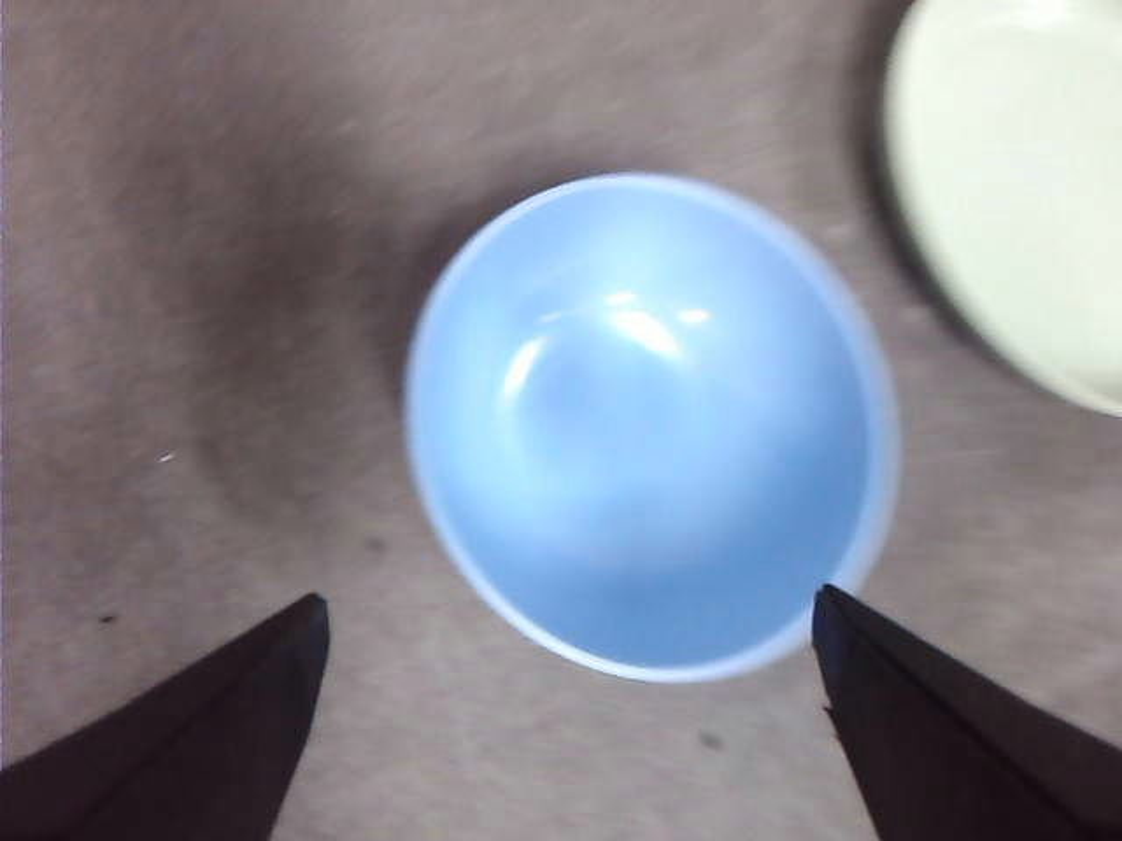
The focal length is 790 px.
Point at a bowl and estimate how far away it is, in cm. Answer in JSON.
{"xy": [653, 423], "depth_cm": 26.6}
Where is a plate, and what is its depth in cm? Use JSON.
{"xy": [1017, 193], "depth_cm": 32.6}
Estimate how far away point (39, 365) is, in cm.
22.8
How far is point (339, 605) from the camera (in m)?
0.24
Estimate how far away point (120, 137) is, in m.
0.24
